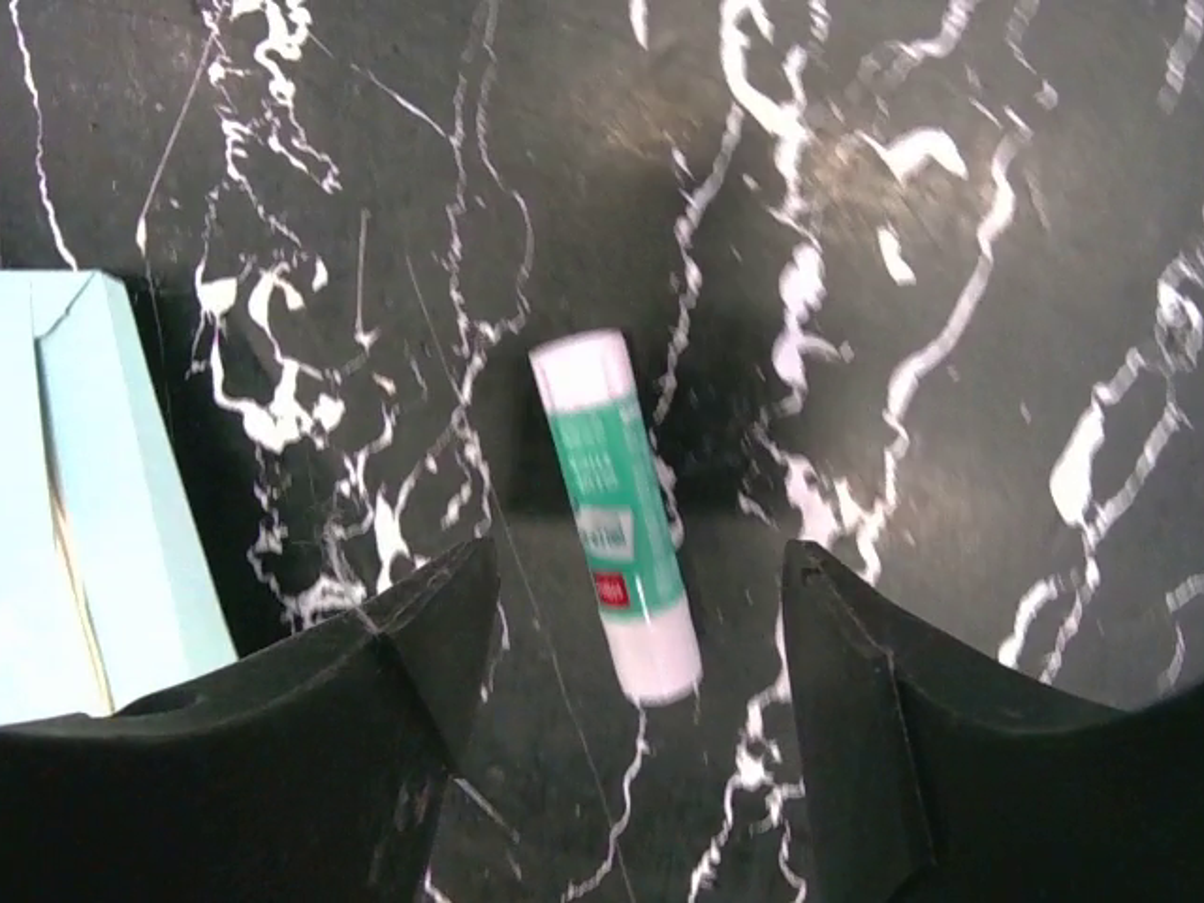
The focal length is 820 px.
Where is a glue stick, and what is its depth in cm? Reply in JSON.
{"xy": [584, 362], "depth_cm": 16.2}
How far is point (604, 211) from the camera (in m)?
0.17
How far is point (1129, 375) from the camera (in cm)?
17.5
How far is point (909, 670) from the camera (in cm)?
8.3
